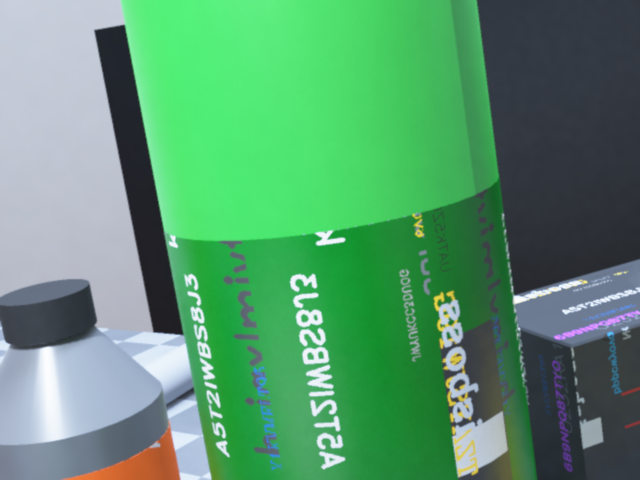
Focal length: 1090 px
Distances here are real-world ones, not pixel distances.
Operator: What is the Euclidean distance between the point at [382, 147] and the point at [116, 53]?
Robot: About 921 mm.
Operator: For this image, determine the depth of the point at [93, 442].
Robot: About 334 mm.
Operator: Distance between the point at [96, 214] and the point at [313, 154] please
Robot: About 2963 mm.
